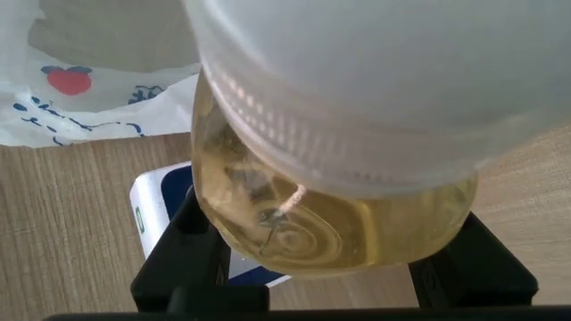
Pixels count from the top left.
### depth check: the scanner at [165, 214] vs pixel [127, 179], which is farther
pixel [127, 179]

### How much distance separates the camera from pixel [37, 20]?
20.8 centimeters

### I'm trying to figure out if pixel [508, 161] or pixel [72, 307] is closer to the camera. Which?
pixel [72, 307]

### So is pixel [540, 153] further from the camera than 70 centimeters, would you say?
no

